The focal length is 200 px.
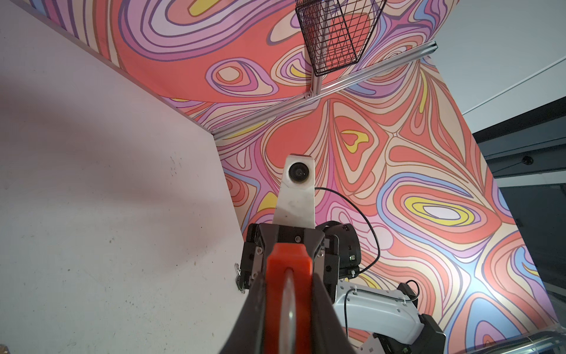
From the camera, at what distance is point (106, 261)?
255mm

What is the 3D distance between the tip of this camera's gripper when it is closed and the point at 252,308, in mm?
27

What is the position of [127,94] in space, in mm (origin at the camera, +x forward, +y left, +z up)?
(394, 314, 147)

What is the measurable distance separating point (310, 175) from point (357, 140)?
641mm

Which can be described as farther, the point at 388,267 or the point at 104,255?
the point at 388,267

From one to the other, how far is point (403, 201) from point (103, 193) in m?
0.842

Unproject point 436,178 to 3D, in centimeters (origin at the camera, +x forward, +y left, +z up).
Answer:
(73.6, -56.5, -1.8)

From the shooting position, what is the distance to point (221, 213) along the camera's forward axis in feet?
2.071

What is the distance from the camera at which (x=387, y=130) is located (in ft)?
2.559

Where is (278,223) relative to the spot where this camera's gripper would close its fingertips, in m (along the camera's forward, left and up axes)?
(0.113, 0.006, 0.003)

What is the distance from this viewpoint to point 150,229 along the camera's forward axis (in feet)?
1.113

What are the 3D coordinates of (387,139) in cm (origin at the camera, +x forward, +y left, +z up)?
(77.6, -40.2, 12.6)

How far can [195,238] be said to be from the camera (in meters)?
0.455

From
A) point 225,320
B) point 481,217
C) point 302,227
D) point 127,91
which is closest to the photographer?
point 302,227

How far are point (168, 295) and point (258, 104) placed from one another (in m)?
0.635

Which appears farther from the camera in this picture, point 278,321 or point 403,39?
point 403,39

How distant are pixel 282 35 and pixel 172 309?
0.611 meters

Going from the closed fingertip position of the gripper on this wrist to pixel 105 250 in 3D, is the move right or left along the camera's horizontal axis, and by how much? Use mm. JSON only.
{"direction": "left", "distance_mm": 233}

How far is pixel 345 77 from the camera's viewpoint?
80.6 centimetres

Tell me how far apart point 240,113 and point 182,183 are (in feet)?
1.299

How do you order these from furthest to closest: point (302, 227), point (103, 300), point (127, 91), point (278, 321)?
1. point (127, 91)
2. point (103, 300)
3. point (302, 227)
4. point (278, 321)

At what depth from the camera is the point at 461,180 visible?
72.7cm

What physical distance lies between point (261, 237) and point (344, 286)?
23.3 centimetres

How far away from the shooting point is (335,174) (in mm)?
782

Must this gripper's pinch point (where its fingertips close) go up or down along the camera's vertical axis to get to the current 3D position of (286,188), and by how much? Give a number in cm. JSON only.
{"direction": "up", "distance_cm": 3.6}

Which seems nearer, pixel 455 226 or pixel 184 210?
pixel 184 210

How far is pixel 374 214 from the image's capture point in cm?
74.8
